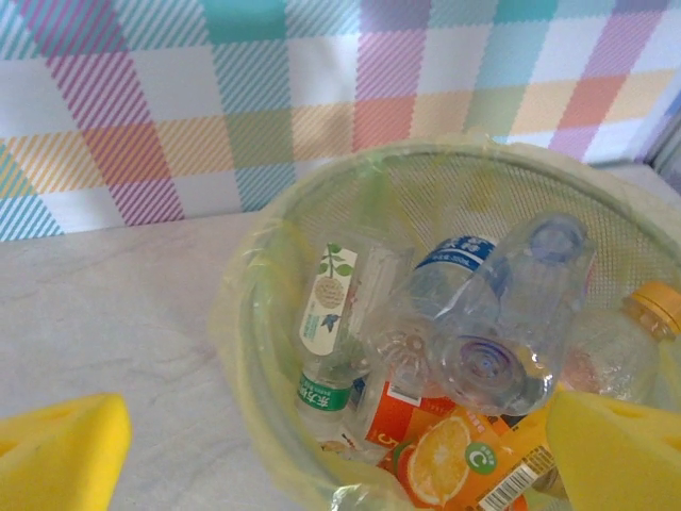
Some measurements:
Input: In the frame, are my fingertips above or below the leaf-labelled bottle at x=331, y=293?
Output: The fingertips appear below the leaf-labelled bottle at x=331, y=293 in the frame.
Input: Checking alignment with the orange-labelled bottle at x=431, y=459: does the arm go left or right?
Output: For the orange-labelled bottle at x=431, y=459, it's right.
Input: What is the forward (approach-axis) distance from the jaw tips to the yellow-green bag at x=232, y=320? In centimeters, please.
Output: 10.0cm from the fingertips.
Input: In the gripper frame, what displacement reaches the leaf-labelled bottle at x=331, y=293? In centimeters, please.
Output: In the end effector's frame, the offset from the fingertips to the leaf-labelled bottle at x=331, y=293 is 0.2cm to the left, 7.8cm down and 18.3cm forward.
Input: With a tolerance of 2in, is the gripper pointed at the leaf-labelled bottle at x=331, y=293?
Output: nope
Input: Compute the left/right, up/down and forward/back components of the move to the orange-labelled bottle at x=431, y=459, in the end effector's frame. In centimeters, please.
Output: The gripper should go 5.4cm to the right, 13.4cm down and 9.3cm forward.
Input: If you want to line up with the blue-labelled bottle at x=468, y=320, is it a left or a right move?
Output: I'd say right.
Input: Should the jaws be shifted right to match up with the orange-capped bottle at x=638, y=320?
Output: yep
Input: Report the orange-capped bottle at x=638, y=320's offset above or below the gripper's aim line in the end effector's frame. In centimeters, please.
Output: The TCP, moving up or down in the gripper frame to center on the orange-capped bottle at x=638, y=320, needs to go 5.9cm down.
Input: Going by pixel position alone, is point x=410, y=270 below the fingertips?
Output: Nope.
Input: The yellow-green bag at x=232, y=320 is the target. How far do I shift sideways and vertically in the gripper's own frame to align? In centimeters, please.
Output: To line the gripper up with the yellow-green bag at x=232, y=320 in its own frame, it should move 5.0cm to the left and 4.4cm down.
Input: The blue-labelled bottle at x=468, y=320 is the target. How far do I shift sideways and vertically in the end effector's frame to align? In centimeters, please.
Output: In the gripper's own frame, pointing the fingers straight at the blue-labelled bottle at x=468, y=320 calls for a shift of 5.8cm to the right and 3.3cm down.
